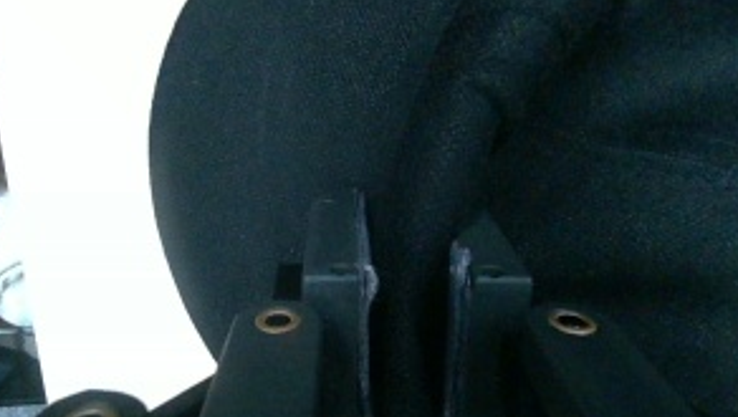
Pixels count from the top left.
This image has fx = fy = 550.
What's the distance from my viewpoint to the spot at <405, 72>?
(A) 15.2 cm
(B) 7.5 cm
A
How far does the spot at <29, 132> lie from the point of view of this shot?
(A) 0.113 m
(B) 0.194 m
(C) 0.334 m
C
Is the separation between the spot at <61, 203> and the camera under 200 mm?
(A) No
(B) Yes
A
